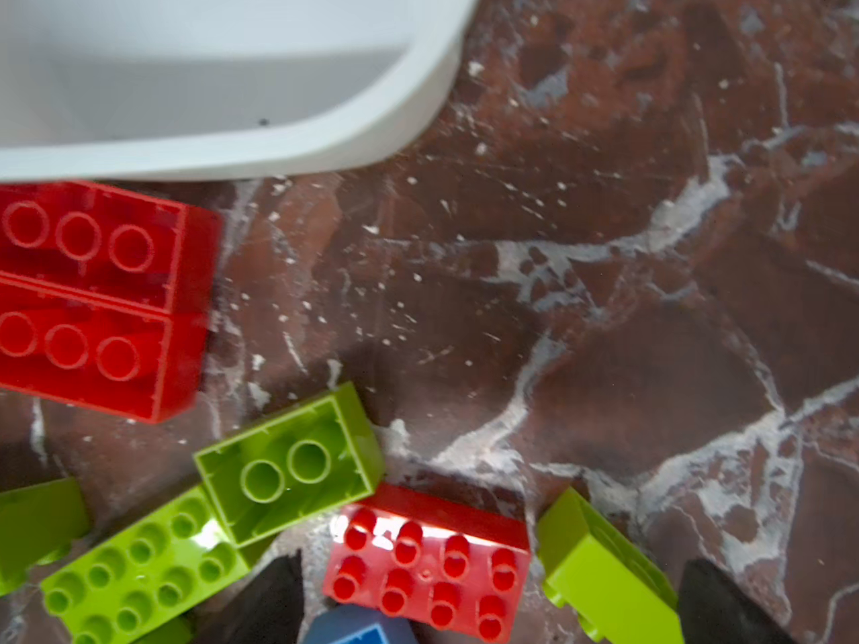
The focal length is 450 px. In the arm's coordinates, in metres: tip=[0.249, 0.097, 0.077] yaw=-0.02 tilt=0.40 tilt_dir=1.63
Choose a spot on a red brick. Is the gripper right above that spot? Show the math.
Red brick: pixel (429, 559)
Going straight down, the gripper lands at: (485, 454)
Offset right in the picture ≈ -0.018 m
Offset up in the picture ≈ -0.026 m
Picture right, in the arm's axes = (cos(yaw), sin(yaw)) = (cos(-0.02), sin(-0.02)) = (1.000, -0.020)
Picture up, in the arm's axes = (-sin(yaw), cos(yaw)) = (0.020, 1.000)
Move = offset right * picture right + offset up * picture up = -0.018 * (1.000, -0.020) + (-0.026) * (0.020, 1.000) = (-0.019, -0.026) m
Goal = tip + move = (0.249, 0.097) + (-0.019, -0.026) = (0.230, 0.071) m
Length of the move = sqrt((-0.019)^2 + (-0.026)^2) = 0.032 m
Lined up (within 0.02 m)? 0.032 >= 0.02, so no
